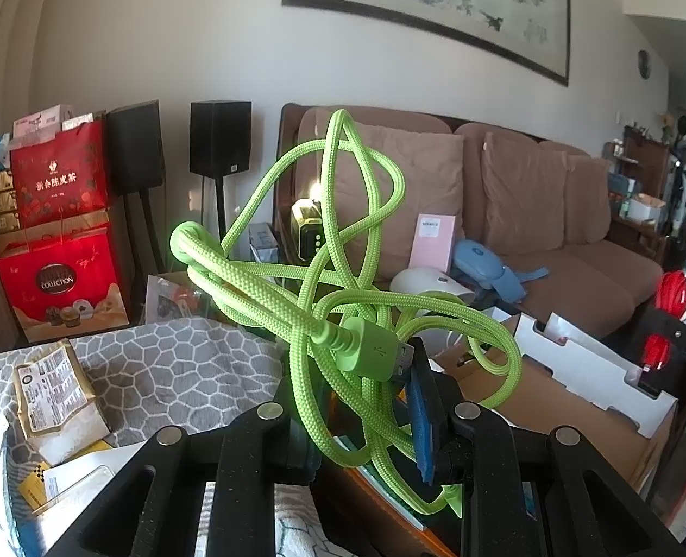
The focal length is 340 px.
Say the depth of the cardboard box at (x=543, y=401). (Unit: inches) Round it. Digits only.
13

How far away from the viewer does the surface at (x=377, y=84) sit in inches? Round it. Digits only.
45

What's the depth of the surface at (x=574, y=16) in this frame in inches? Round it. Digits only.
49

